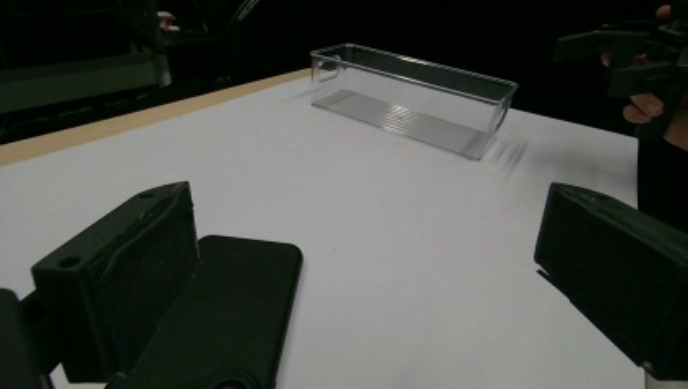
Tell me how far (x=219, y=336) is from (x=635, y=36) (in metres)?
0.445

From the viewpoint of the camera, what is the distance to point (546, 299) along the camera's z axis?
24.3cm

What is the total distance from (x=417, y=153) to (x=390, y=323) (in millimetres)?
247

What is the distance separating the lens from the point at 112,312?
0.198 feet

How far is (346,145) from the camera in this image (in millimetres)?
419

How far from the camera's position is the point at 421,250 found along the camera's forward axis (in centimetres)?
27.4

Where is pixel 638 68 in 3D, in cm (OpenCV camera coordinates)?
(24.2, -10.2, 28.5)

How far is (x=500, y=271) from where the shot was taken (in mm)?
261

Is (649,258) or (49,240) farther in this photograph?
(49,240)

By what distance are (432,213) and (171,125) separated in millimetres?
323

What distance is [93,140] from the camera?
41.3 centimetres

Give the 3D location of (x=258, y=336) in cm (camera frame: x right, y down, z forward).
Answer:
(-4.5, 7.7, 19.0)

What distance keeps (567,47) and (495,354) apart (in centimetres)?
33.7

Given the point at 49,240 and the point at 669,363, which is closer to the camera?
the point at 669,363

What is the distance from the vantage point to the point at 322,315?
0.215 m

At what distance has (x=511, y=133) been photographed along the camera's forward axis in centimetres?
49.5

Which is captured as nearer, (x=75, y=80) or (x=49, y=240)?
(x=49, y=240)

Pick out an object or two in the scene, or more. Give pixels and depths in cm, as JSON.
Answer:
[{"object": "case", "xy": [231, 312], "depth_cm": 20.1}]
